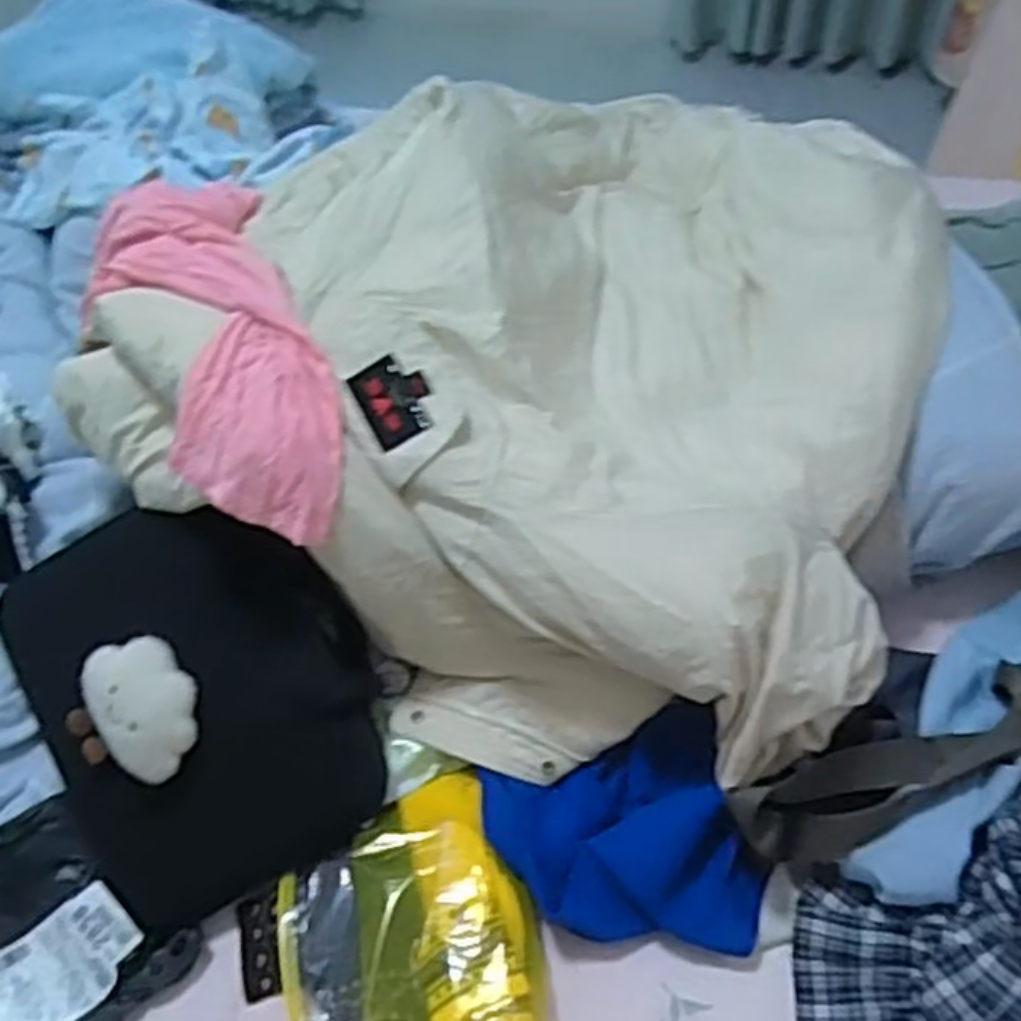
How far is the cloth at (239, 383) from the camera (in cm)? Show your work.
Opposite edges: (148, 183), (299, 545)
Actual size ≈ 31.1 cm
Size in pixels = √((299 - 148)² + (545 - 183)²) = 392 px
Focal length ≈ 990 px
Depth = focal length · actual size / size in pixels = 990 · 31.1 / 392 = 78.5 cm
